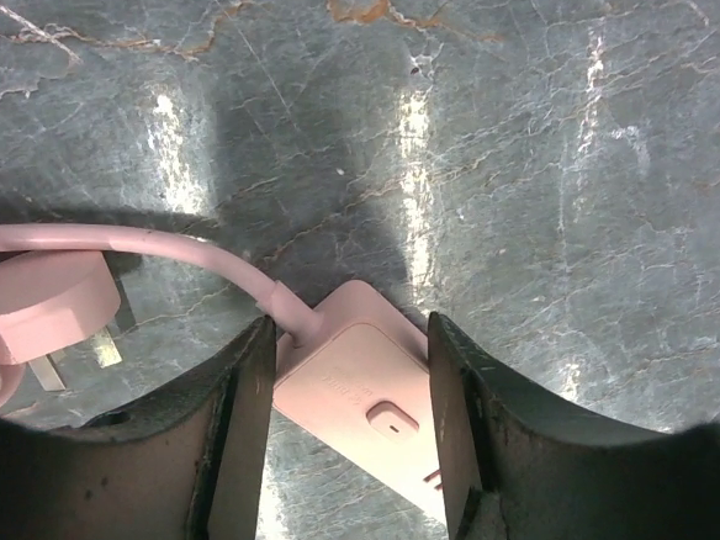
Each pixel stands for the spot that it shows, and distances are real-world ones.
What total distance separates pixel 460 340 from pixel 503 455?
51 millimetres

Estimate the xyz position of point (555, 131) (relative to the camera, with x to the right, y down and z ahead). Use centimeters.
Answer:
(6.2, -4.4, 15.3)

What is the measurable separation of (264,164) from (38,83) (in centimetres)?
6.2

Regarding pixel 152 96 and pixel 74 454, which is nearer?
pixel 74 454

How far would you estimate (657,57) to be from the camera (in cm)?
14.8

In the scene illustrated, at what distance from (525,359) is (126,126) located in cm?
16.0

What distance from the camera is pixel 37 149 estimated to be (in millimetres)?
132

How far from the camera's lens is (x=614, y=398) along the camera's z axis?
205mm

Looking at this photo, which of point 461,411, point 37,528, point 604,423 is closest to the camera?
point 37,528

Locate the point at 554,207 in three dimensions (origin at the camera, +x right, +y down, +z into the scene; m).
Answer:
(0.066, -0.021, 0.164)

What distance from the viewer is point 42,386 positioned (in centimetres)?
16.1

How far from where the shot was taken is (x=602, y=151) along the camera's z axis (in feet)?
0.519

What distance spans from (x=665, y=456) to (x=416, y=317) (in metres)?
0.134

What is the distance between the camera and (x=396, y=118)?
144 mm

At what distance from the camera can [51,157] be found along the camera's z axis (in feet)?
0.437

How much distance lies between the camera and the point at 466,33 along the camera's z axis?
0.137m

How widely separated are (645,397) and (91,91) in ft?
0.772

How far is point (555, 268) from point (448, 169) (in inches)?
2.24

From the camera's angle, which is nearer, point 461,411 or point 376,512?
point 461,411

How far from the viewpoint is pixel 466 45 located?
0.454 feet

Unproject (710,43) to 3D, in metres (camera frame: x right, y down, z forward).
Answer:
(0.109, -0.071, 0.149)

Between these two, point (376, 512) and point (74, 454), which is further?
point (376, 512)

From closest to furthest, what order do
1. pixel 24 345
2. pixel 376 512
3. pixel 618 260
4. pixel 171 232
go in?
pixel 24 345 → pixel 171 232 → pixel 618 260 → pixel 376 512
